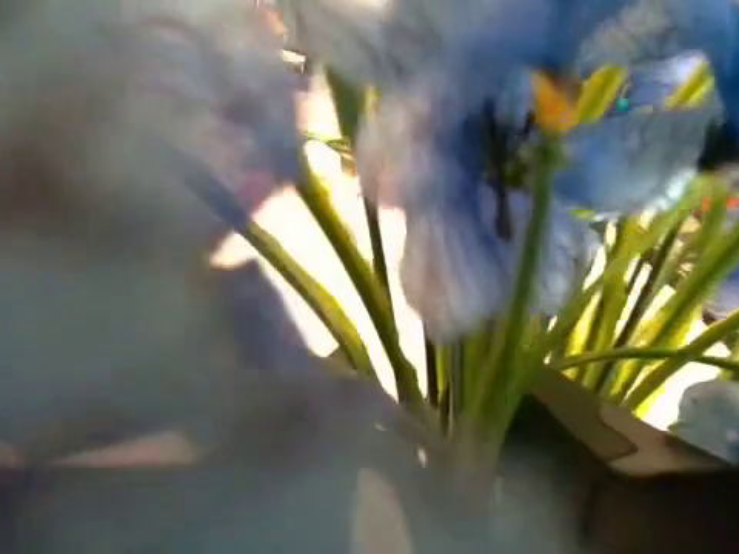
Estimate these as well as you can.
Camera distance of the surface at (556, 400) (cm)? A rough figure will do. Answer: 8
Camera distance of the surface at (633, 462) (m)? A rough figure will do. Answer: 0.06
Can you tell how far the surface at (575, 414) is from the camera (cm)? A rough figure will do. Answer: 7
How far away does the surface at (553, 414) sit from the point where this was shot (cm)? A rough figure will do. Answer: 8
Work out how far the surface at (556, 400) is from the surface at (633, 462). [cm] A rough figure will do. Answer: 2
